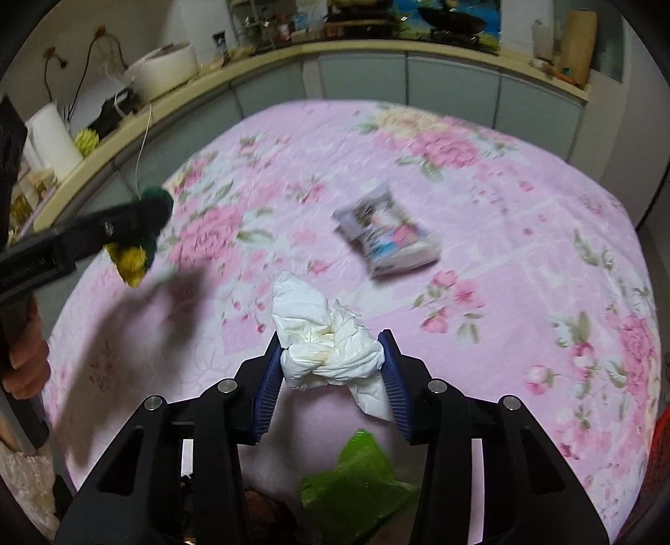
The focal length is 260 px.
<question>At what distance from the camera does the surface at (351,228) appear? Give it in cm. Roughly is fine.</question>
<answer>Roughly 17 centimeters from the viewpoint.</answer>
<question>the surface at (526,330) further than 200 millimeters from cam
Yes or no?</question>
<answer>No.</answer>
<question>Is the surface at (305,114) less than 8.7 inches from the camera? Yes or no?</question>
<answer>No.</answer>
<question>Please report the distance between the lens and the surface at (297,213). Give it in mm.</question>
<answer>Around 220 millimeters.</answer>
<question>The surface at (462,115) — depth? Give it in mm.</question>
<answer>It's roughly 788 millimeters from the lens.</answer>
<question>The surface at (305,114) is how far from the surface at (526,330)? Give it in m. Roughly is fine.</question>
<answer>Around 0.38 meters.</answer>
